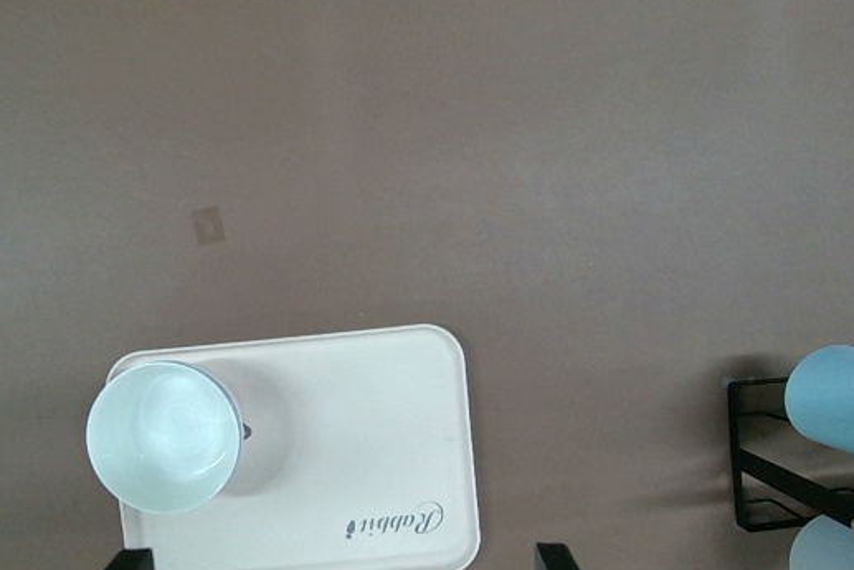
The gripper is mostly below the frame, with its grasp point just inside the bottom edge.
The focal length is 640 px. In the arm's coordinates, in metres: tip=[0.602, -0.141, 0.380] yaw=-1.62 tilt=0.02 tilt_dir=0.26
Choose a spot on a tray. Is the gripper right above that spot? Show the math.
Tray: at (351, 441)
Where the gripper would land: (379, 355)
Gap right in the picture: about -0.026 m
Gap up in the picture: about -0.074 m
Picture right, in the arm's axes = (cos(yaw), sin(yaw)) = (cos(-1.62), sin(-1.62)) = (-0.049, -0.999)
Picture up, in the arm's axes = (-sin(yaw), cos(yaw)) = (0.999, -0.049)
Move = gap right * picture right + gap up * picture up = -0.026 * (-0.049, -0.999) + (-0.074) * (0.999, -0.049) = (-0.073, 0.030) m
Target = tip + move = (0.602, -0.141) + (-0.073, 0.030) = (0.529, -0.111) m
Length of the move = sqrt((-0.073)^2 + 0.030^2) = 0.079 m
Lined up (within 0.02 m)? 0.079 >= 0.02, so no
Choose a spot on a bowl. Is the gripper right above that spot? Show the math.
Bowl: at (166, 437)
Where the gripper would land: (379, 355)
Gap right in the picture: about -0.182 m
Gap up in the picture: about -0.063 m
Picture right, in the arm's axes = (cos(yaw), sin(yaw)) = (cos(-1.62), sin(-1.62)) = (-0.049, -0.999)
Picture up, in the arm's axes = (-sin(yaw), cos(yaw)) = (0.999, -0.049)
Move = gap right * picture right + gap up * picture up = -0.182 * (-0.049, -0.999) + (-0.063) * (0.999, -0.049) = (-0.054, 0.185) m
Target = tip + move = (0.602, -0.141) + (-0.054, 0.185) = (0.548, 0.044) m
Length of the move = sqrt((-0.054)^2 + 0.185^2) = 0.193 m
Lined up (within 0.02 m)? 0.193 >= 0.02, so no
